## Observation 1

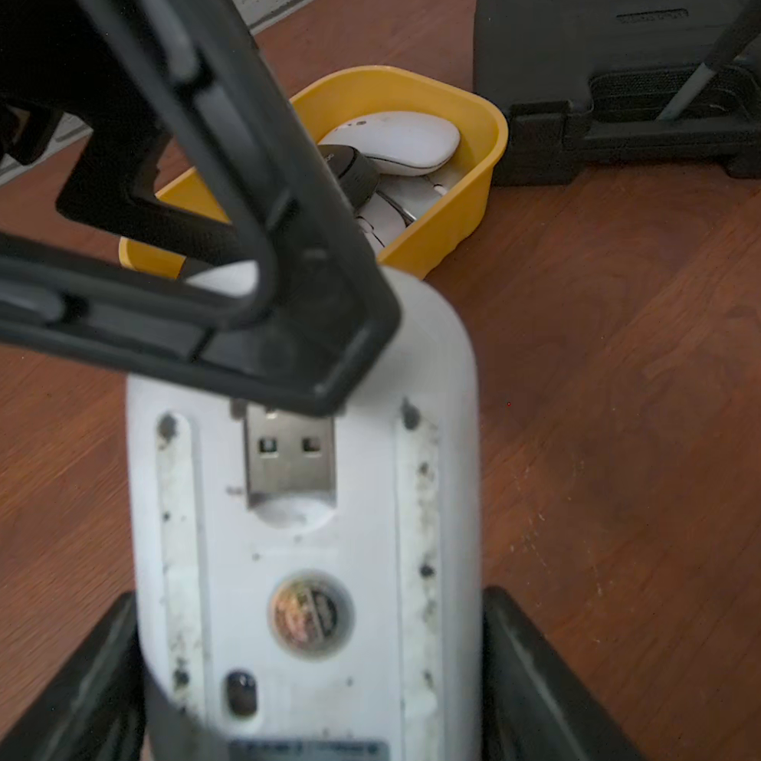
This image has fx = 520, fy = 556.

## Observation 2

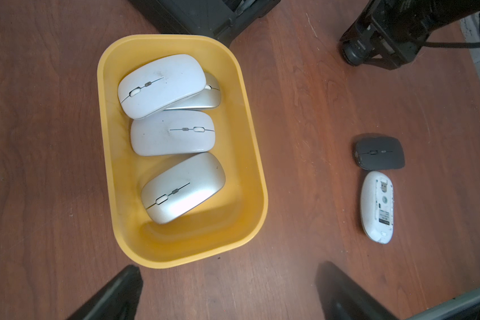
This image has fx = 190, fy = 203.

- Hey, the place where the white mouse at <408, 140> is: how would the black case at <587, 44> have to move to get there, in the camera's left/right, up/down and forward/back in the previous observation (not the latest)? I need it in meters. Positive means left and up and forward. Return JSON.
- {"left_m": 0.128, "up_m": -0.066, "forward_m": -0.007}
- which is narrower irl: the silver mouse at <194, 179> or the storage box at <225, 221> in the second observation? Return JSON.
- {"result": "silver mouse"}
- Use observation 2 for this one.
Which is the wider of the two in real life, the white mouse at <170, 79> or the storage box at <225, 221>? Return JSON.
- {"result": "storage box"}
